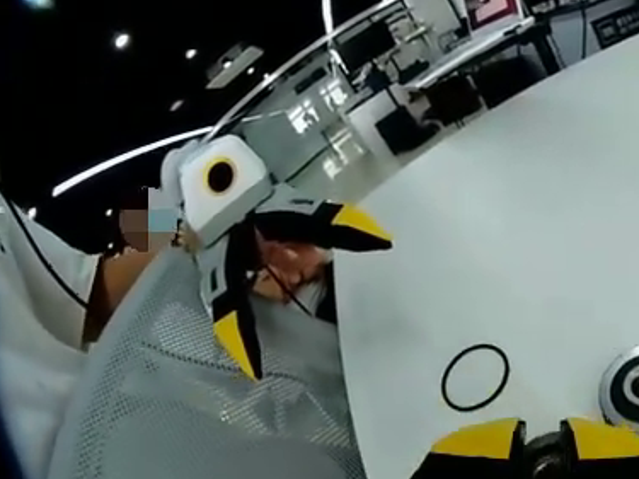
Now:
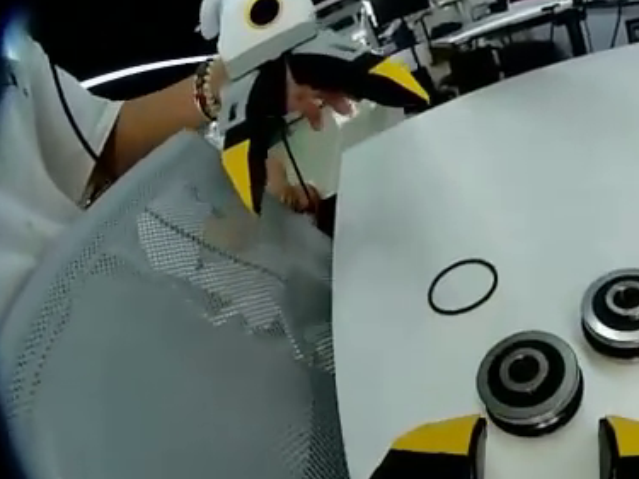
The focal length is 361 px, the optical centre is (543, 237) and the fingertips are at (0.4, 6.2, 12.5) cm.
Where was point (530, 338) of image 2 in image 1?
[551, 441]
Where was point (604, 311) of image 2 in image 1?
[623, 403]
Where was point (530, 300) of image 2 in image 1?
[546, 386]
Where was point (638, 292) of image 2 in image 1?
out of view
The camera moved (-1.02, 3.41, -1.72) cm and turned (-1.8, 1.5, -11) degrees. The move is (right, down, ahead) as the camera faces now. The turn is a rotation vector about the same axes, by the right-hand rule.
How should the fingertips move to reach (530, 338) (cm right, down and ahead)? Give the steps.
In image 1: (551, 441)
Lens distortion: too large to triangulate
Depth: about 14.7 cm
Right of the camera = (x - centre x) * depth / focal length = (530 - 543) * 14.7 / 361 = -0.5 cm
Down from the camera = (y - centre y) * depth / focal length = (338 - 237) * 14.7 / 361 = 4.1 cm
Offset = (right, down, depth) - fingertips = (-0.5, 4.1, 14.7) - (0.4, 6.2, 12.5) = (-0.9, -2.1, 2.2) cm
Would closing now pinch that exact spot? no
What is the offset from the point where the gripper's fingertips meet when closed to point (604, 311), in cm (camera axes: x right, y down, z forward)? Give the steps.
In image 1: (623, 403)
Lens distortion: too large to triangulate
Depth: about 15.1 cm
Right of the camera = (x - centre x) * depth / focal length = (604 - 543) * 15.1 / 361 = 2.6 cm
Down from the camera = (y - centre y) * depth / focal length = (311 - 237) * 15.1 / 361 = 3.1 cm
Offset = (right, down, depth) - fingertips = (2.6, 3.1, 15.1) - (0.4, 6.2, 12.5) = (2.2, -3.1, 2.6) cm
Would closing now pinch that exact spot? no
